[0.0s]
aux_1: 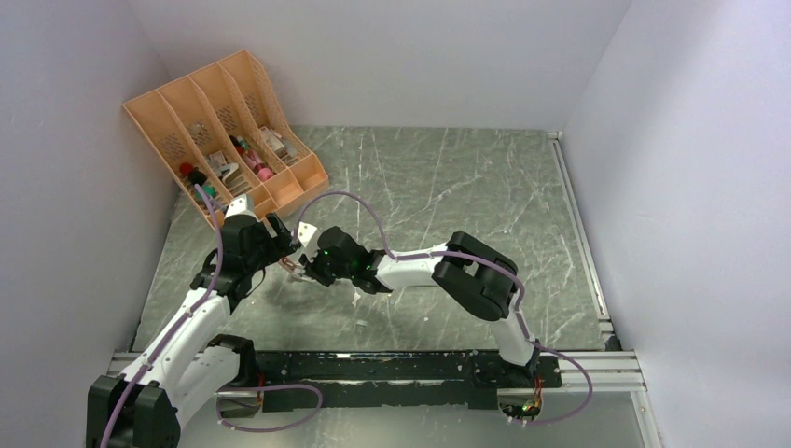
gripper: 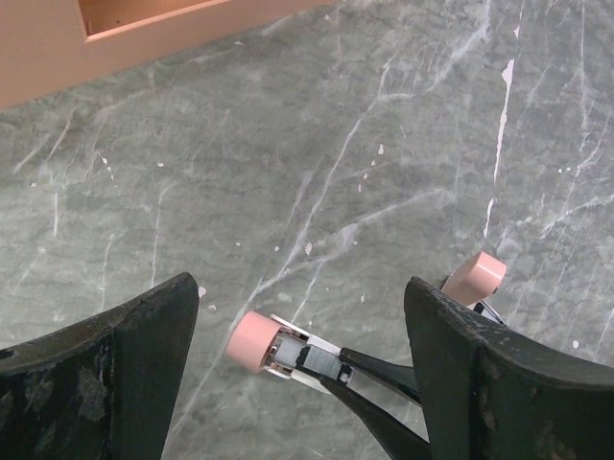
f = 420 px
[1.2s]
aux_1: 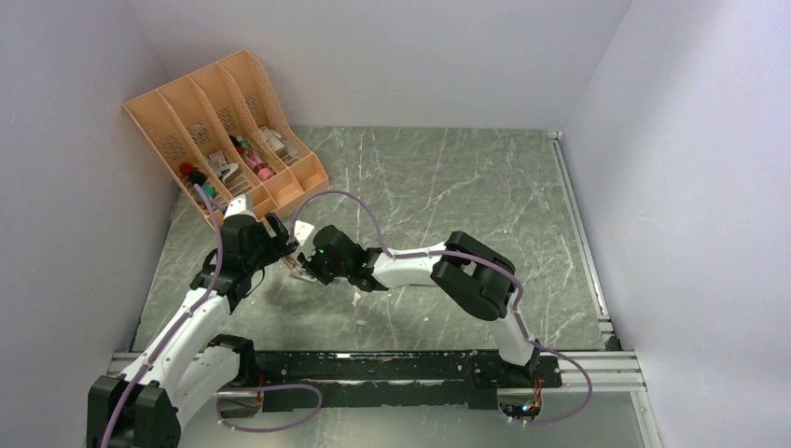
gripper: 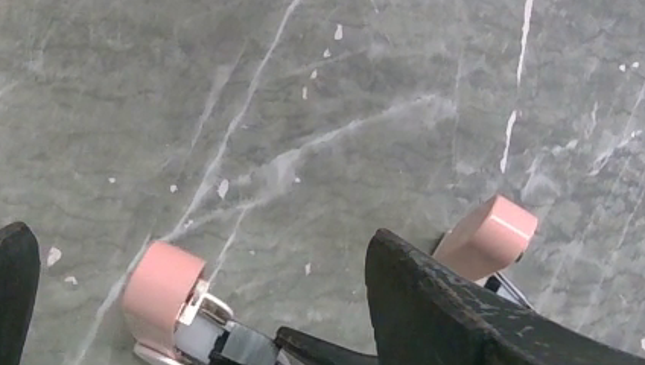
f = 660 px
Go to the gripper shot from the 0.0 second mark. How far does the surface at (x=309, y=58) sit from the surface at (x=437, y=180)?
That's roughly 0.120 m.
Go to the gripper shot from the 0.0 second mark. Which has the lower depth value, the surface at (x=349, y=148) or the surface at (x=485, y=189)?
Closer: the surface at (x=349, y=148)
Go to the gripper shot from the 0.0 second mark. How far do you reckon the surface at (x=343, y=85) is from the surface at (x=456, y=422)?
Roughly 0.219 m.
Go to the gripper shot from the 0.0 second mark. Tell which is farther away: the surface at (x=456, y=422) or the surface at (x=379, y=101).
I think the surface at (x=379, y=101).
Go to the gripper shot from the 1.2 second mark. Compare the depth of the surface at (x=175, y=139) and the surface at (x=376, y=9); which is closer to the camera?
The surface at (x=175, y=139) is closer to the camera.
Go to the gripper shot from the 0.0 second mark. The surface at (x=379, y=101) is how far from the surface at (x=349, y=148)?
About 0.040 m, straight-line.
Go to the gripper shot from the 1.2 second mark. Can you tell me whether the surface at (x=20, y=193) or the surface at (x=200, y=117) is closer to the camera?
The closer one is the surface at (x=20, y=193).
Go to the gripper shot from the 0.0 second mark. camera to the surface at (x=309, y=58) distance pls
Approximately 0.255 m.
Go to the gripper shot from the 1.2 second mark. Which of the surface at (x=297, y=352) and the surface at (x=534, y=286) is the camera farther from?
The surface at (x=534, y=286) sits farther back.
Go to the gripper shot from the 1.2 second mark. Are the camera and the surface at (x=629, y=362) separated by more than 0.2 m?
no
